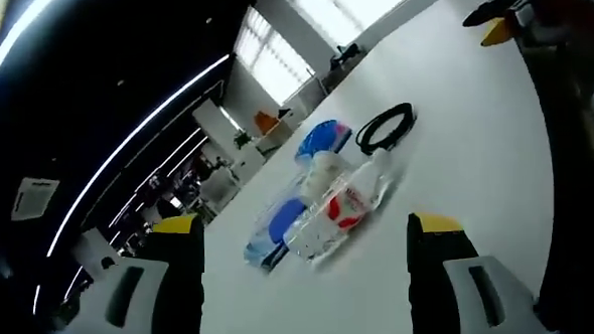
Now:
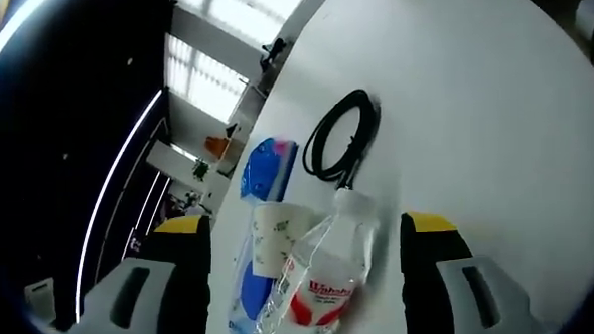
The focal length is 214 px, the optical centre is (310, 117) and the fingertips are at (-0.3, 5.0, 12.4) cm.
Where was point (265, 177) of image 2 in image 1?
[322, 145]
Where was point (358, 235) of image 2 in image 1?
[379, 181]
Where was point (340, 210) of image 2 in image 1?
[374, 160]
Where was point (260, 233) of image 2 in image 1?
[315, 169]
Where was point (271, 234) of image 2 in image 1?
[323, 172]
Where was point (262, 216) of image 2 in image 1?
[320, 158]
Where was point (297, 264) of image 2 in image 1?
[342, 180]
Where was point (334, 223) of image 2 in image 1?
[370, 164]
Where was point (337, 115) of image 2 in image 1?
[388, 116]
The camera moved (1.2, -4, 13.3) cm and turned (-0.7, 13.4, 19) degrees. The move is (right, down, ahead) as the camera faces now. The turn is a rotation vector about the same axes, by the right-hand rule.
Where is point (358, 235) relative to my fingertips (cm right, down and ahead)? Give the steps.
Same point in image 1: (379, 181)
Lens distortion: too large to triangulate
Estimated depth ≈ 15.1 cm
Right of the camera ≈ 3.9 cm
Down from the camera ≈ 9.6 cm
Offset = (right, down, depth) − fingertips = (3.9, 9.6, 15.1) − (-0.3, 5.0, 12.4) = (4.2, 4.6, 2.7) cm
Is that point where the fingertips would close? no
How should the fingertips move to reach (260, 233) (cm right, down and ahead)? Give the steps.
Same point in image 1: (315, 169)
Lens distortion: too large to triangulate
Estimated depth ≈ 20.4 cm
Right of the camera ≈ -5.5 cm
Down from the camera ≈ 12.8 cm
Offset = (right, down, depth) − fingertips = (-5.5, 12.8, 20.4) − (-0.3, 5.0, 12.4) = (-5.2, 7.8, 8.0) cm
Is that point where the fingertips would close? no
